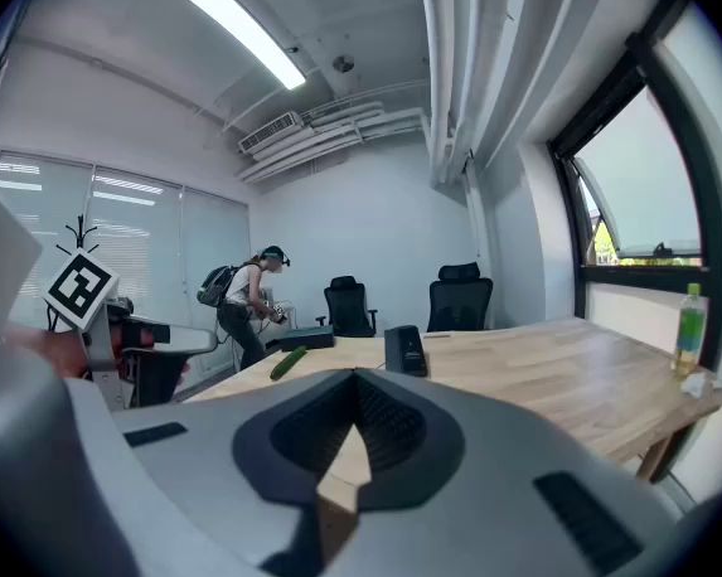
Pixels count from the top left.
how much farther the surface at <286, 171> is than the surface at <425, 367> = 6.4 feet.
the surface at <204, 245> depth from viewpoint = 6.0 feet.
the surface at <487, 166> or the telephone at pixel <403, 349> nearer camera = The telephone at pixel <403, 349>.
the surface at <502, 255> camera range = 4.9 feet.
